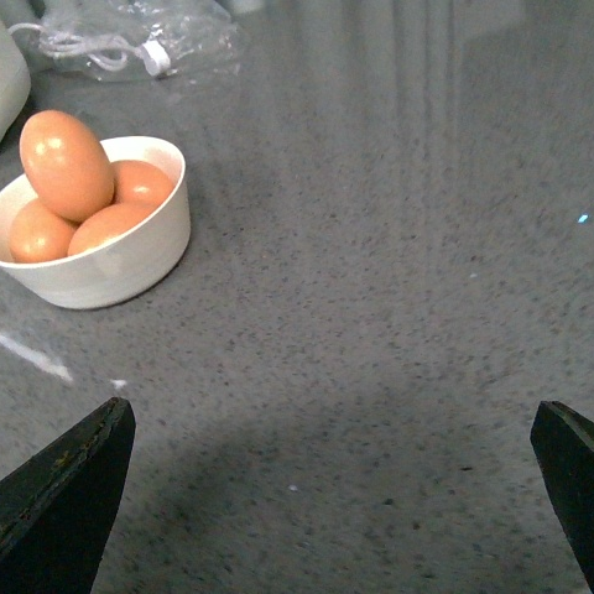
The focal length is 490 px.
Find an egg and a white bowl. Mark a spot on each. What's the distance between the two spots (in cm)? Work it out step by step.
Egg: at (66, 163), depth ~ 24.7 cm
White bowl: at (102, 277), depth ~ 24.6 cm
Gap across the image ~ 6.1 cm
Depth gap = 24.7 - 24.6 = 0.1 cm
Total distance = sqrt(gap across the image**2 + depth gap**2) = sqrt(6.1**2 + 0.1**2) = 6.1 cm
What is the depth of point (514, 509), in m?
0.163
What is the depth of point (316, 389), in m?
0.210
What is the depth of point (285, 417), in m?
0.204
